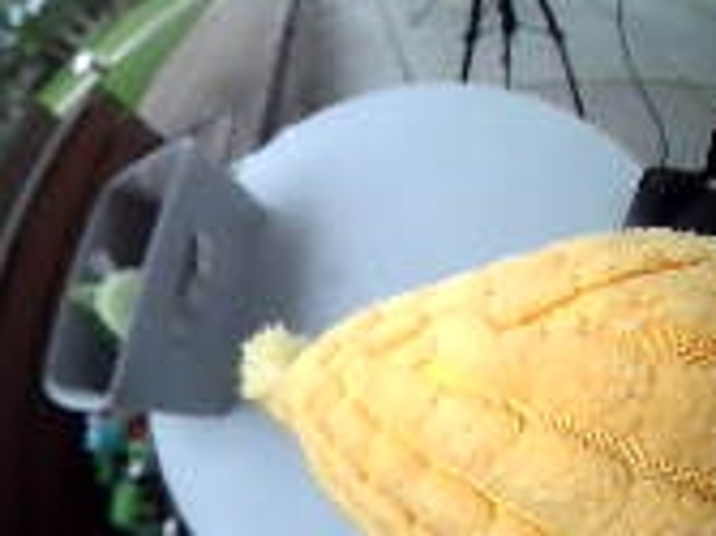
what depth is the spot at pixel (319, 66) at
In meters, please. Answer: 1.988 meters
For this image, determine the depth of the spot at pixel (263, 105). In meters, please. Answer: 1.328 meters
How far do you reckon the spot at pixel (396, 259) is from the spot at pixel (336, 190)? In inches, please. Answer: 5.6 inches
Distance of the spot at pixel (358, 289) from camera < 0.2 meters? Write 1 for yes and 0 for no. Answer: 0
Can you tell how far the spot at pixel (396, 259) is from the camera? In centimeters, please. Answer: 38.7 centimeters
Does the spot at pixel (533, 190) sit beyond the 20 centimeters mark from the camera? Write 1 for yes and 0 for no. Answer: 1
